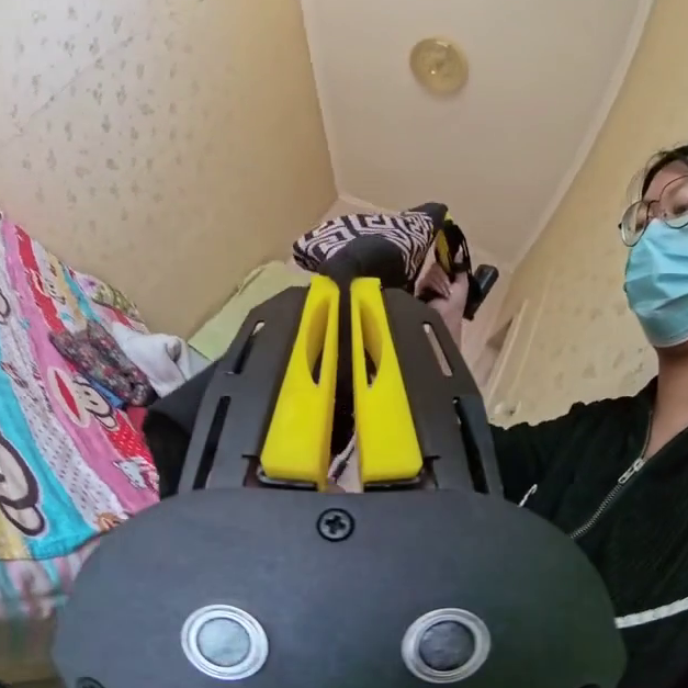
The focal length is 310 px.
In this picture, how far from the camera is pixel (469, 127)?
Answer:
It's roughly 168.3 cm from the lens.
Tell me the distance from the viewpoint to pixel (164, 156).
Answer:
Depth: 135.6 cm.
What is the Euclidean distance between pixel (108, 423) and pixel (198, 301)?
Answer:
That's roughly 168.4 cm.
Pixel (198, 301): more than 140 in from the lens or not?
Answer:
No
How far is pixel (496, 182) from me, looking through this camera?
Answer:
About 198.3 cm from the camera.
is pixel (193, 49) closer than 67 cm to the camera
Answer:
No
